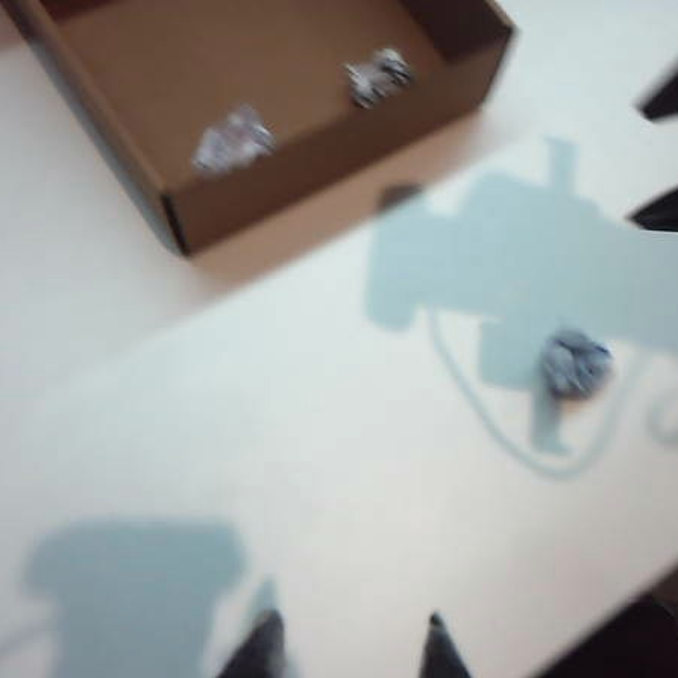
(1) What's the camera's distance to the paper box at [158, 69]?
(A) 395 millimetres (B) 248 millimetres (C) 156 millimetres (D) 98 millimetres
Solution: (A)
(2) How much do the fingers need to go left or right to get in line with the paper box?
(A) left by 145 millimetres (B) right by 145 millimetres
Solution: (A)
(3) If I want the jaws centered on the paper box vertically in the wrist view, how far up or down do I go?
(A) up by 36 millimetres (B) down by 36 millimetres
Solution: (A)
